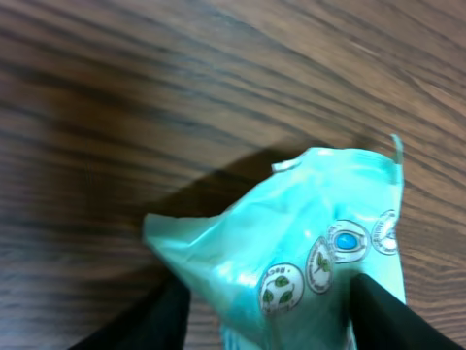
fingertips to the teal packet at <268, 258> under 0.4 in? True or false? -> False
